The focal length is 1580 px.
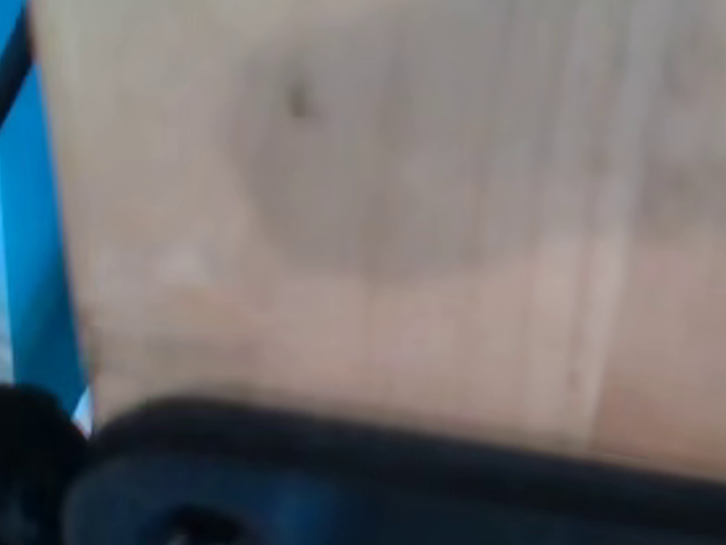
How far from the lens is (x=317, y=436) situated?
0.456 feet

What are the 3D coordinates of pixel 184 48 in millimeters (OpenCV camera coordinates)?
(-13, -16, 117)

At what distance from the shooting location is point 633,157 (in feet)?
0.378

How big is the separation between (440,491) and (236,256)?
0.088 feet

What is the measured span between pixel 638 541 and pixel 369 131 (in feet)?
0.142

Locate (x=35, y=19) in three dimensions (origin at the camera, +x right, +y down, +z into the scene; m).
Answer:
(-0.023, -0.018, 0.118)

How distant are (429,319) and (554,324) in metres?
0.010

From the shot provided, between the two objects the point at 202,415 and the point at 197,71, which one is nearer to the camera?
the point at 197,71

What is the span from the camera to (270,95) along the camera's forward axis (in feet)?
0.388

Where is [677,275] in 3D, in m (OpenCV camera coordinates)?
(0.024, 0.000, 0.121)

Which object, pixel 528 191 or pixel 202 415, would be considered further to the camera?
pixel 202 415

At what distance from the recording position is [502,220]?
0.121 meters

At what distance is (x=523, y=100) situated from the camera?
4.49 inches

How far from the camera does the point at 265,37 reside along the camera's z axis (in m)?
0.115

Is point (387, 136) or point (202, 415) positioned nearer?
point (387, 136)

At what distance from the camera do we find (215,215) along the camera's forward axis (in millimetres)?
127

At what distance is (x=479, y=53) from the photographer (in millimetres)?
112

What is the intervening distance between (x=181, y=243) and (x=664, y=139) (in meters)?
0.040

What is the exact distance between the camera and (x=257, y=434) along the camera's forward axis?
13.9cm
